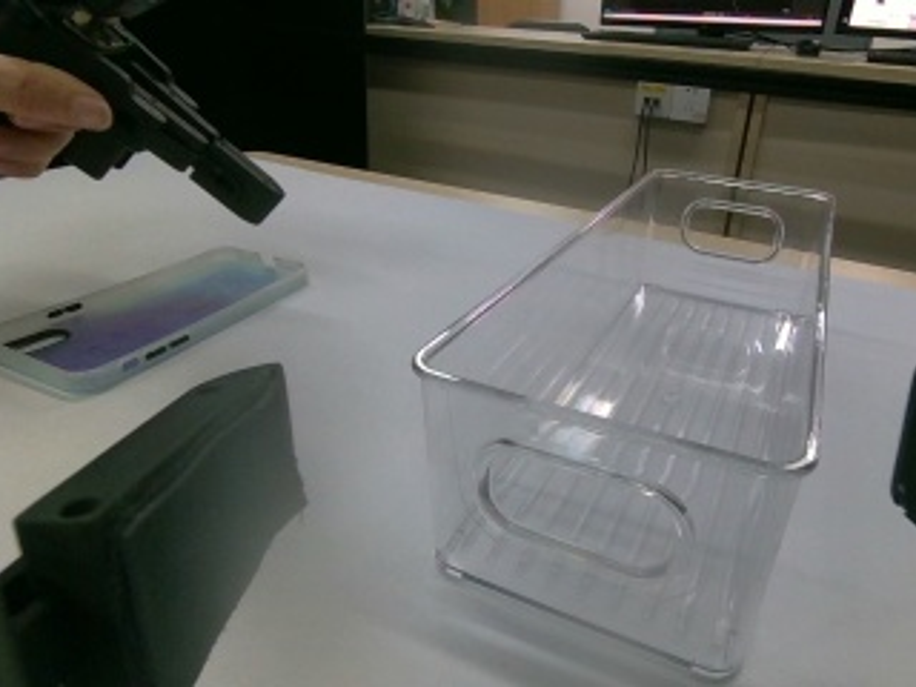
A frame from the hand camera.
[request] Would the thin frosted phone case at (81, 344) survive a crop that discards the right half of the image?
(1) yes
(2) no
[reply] 1
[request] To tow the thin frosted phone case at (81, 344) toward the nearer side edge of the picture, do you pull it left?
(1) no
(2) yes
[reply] 2
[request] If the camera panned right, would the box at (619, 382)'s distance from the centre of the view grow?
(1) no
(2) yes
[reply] 1
